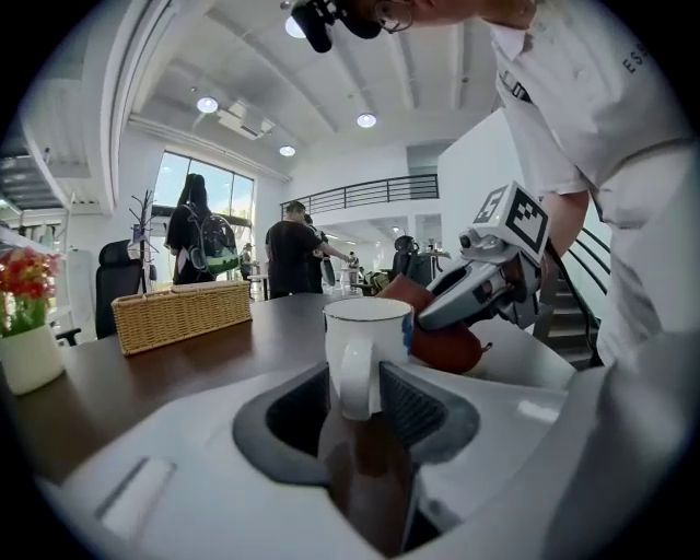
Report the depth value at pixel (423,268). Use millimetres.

Approx. 2290 mm.

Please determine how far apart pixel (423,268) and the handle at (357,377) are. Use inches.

Approx. 96.9 in.

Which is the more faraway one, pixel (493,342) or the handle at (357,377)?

Pixel (493,342).

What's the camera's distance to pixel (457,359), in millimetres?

Approx. 146 mm.

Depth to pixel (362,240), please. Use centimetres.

Approx. 585.6 cm.

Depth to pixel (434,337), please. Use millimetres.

Approx. 161 mm.

